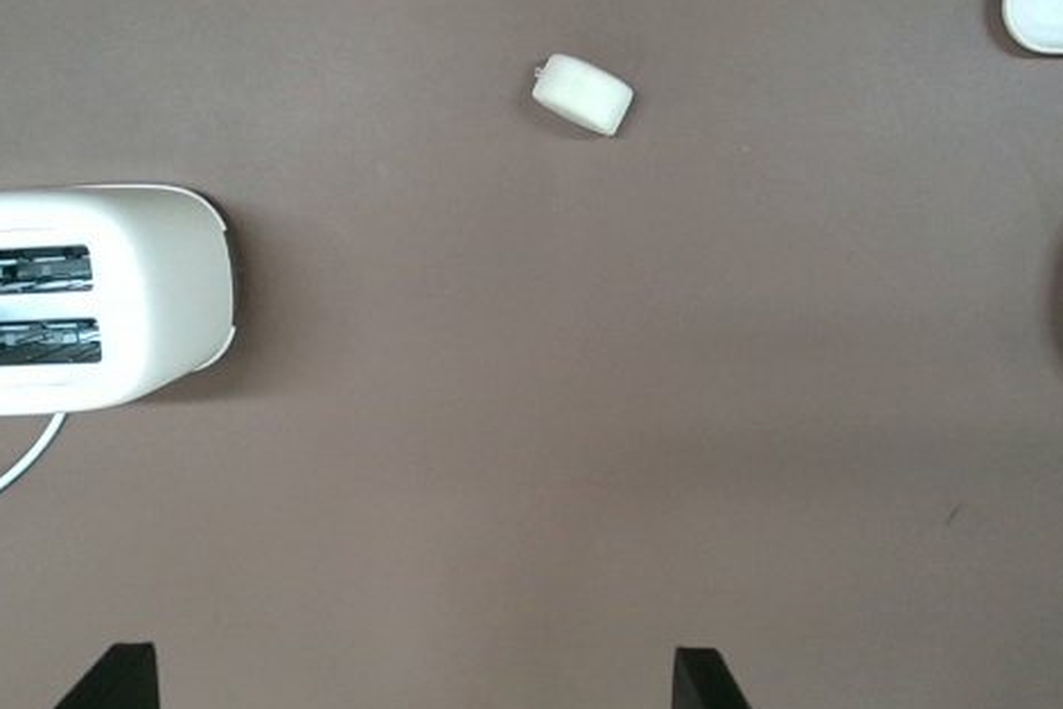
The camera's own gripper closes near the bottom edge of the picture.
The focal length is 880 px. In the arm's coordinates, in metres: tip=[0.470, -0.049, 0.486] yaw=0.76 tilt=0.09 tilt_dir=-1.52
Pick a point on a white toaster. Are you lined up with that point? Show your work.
White toaster: pixel (12, 299)
Going straight down, the gripper lands at: (493, 350)
Error right in the image ~ -0.275 m
Error up in the image ~ 0.055 m
Image right, in the arm's axes = (cos(yaw), sin(yaw)) = (cos(0.76), sin(0.76)) = (0.725, 0.689)
Image up, in the arm's axes = (-sin(yaw), cos(yaw)) = (-0.689, 0.725)
Move = error right * image right + error up * image up = -0.275 * (0.725, 0.689) + 0.055 * (-0.689, 0.725) = (-0.237, -0.150) m
New position = tip + move = (0.470, -0.049) + (-0.237, -0.150) = (0.233, -0.199) m
Distance to move = sqrt((-0.237)**2 + (-0.150)**2) = 0.280 m
Lined up (within 0.02 m)? 0.280 >= 0.02, so no
